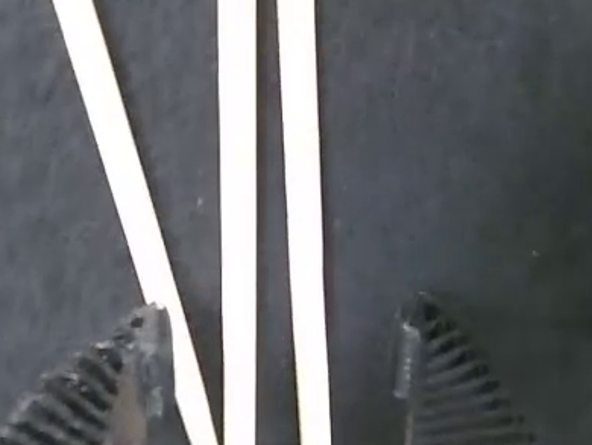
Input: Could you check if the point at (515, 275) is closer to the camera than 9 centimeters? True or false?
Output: False.
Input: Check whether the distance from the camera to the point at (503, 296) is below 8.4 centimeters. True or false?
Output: False.
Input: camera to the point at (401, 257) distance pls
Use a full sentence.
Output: The depth of the point at (401, 257) is 13.0 centimeters.
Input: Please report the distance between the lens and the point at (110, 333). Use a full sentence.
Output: From the lens, the point at (110, 333) is about 12.4 centimeters away.
